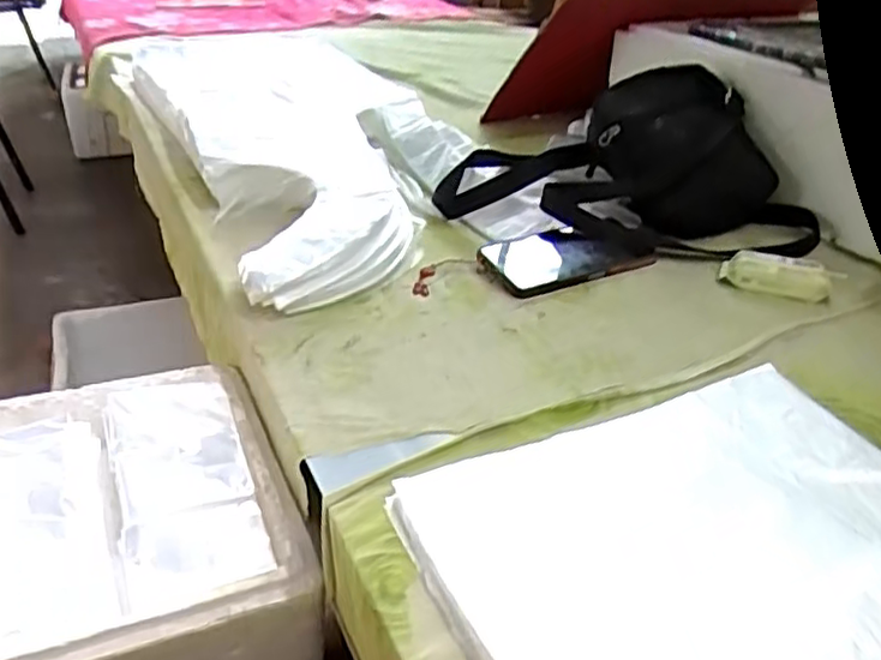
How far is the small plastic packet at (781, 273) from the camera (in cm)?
69.4
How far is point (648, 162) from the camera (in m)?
0.742
